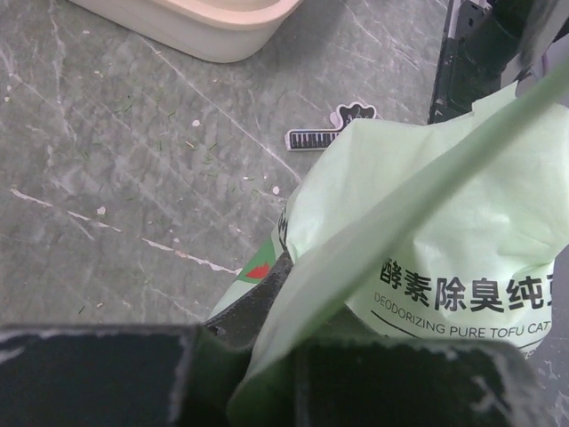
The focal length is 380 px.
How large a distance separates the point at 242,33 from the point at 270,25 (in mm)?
27

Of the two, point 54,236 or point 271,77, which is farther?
point 271,77

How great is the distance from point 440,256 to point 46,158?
31.0 centimetres

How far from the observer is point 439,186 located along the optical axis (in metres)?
0.114

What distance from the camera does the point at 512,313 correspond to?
0.398 ft

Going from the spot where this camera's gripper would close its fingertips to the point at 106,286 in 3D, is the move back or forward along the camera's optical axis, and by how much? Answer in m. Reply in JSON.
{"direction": "forward", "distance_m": 0.140}

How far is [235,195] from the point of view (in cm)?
33.9

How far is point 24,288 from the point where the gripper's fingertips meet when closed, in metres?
0.228

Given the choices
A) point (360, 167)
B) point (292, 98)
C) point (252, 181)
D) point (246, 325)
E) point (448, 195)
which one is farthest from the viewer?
point (292, 98)

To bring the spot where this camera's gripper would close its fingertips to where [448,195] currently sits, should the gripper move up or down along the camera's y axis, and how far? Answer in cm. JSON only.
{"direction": "up", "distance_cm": 2.4}

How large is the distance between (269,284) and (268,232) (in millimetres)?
224

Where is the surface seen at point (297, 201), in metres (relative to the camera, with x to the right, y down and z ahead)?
(0.005, -0.004, 0.142)

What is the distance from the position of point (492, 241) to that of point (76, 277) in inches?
10.93

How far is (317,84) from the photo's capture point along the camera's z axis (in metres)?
0.407

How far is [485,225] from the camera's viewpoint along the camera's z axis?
115 millimetres

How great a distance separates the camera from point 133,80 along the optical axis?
0.357m

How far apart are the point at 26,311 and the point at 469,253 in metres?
0.286

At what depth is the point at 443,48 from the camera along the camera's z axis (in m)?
0.477

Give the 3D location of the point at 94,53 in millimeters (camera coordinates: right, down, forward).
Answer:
(-170, -143, 358)

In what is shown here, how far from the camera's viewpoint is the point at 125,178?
322mm

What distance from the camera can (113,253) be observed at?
0.299m

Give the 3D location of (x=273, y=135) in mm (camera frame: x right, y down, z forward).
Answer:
(-10, -74, 371)

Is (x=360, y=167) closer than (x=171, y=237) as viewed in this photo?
Yes

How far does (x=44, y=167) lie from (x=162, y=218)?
96 mm

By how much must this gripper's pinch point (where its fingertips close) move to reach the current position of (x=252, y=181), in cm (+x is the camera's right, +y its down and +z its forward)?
(-3.4, -4.7, 19.9)

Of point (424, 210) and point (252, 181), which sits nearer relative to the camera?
point (424, 210)

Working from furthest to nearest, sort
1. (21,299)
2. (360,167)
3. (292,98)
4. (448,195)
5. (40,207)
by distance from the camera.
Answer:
(292,98) → (40,207) → (21,299) → (360,167) → (448,195)
